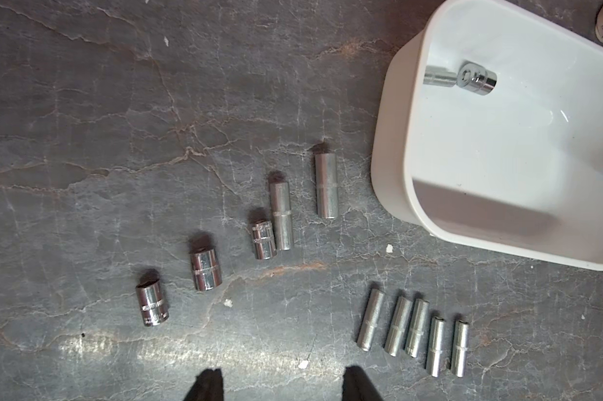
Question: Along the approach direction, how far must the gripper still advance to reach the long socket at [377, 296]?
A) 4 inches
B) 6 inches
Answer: B

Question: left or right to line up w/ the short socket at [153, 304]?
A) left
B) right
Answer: A

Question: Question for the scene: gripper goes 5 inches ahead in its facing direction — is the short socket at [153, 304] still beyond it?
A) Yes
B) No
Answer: B

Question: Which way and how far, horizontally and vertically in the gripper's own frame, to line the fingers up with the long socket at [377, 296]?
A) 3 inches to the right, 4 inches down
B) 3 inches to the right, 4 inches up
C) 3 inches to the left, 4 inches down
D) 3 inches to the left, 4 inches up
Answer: A

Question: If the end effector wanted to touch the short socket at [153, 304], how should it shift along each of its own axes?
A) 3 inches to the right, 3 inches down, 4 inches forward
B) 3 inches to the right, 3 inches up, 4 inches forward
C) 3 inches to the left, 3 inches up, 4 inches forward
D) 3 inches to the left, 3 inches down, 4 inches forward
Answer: D

